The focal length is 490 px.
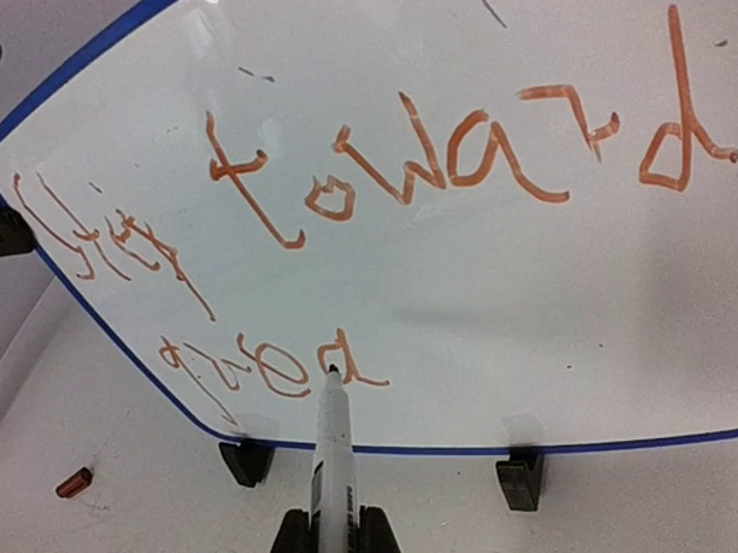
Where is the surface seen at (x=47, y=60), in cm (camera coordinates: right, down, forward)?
(-45.0, -31.2, 54.3)

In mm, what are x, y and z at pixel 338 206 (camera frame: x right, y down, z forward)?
(-9, -20, 137)

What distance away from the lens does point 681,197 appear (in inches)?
4.14

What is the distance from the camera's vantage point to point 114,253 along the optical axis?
0.180 meters

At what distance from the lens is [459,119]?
0.109m

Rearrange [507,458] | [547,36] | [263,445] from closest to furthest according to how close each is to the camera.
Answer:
[547,36] < [507,458] < [263,445]

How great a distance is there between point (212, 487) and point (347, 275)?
20.6 centimetres

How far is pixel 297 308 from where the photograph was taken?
0.172m

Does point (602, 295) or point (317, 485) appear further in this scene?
point (602, 295)

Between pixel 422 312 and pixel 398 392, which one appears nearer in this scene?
pixel 422 312

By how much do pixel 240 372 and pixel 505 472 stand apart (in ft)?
0.410

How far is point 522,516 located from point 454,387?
0.260 feet

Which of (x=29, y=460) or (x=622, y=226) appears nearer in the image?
(x=622, y=226)

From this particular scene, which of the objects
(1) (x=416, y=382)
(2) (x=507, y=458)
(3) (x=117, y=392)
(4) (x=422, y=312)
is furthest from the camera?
(3) (x=117, y=392)

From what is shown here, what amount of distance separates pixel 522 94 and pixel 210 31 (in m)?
0.076

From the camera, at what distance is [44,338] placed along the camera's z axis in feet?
1.675

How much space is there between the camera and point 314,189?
0.442 ft

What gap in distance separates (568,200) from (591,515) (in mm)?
150

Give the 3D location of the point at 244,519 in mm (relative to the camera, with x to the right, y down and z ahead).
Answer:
(-72, 144, 258)

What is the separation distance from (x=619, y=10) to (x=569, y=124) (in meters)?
0.029

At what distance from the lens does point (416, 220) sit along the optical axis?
13.3 centimetres

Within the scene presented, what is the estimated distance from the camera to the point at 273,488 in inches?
10.35

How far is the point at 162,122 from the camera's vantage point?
0.130 m
